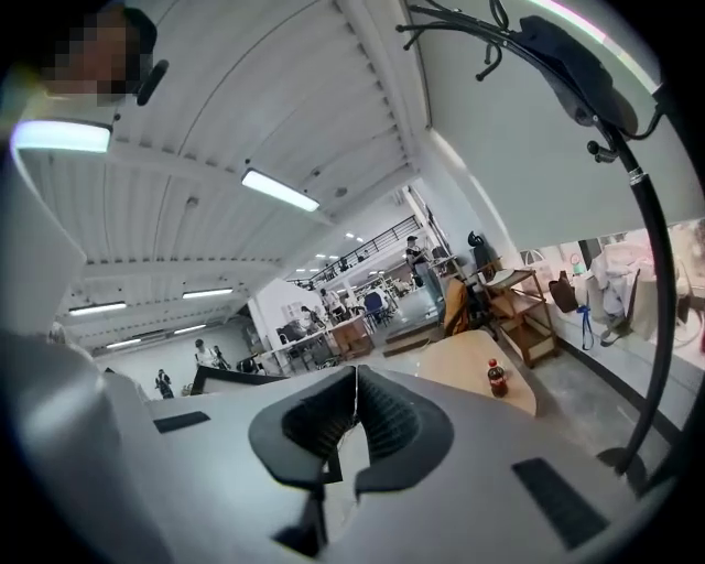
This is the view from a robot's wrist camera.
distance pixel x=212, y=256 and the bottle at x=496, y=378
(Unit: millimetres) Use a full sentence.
The actual distance between pixel x=212, y=256 and the bottle at x=496, y=378 is close to 4048 mm.
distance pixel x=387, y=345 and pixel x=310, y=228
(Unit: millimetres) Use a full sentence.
The actual distance between pixel x=387, y=345 and pixel x=310, y=228 is close to 2887 mm.
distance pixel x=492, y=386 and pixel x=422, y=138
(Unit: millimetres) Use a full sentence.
The actual distance between pixel x=492, y=386 and pixel x=422, y=138 is close to 2606 mm.
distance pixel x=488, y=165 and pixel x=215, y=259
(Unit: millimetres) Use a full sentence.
The actual distance between pixel x=488, y=165 and pixel x=215, y=259 is close to 4415 mm.
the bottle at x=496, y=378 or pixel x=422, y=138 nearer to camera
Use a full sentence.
Of the bottle at x=496, y=378 and pixel x=422, y=138, the camera is closer to the bottle at x=496, y=378.
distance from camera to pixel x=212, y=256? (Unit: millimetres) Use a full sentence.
In this image, the depth of pixel x=212, y=256 is roughly 2628 mm.
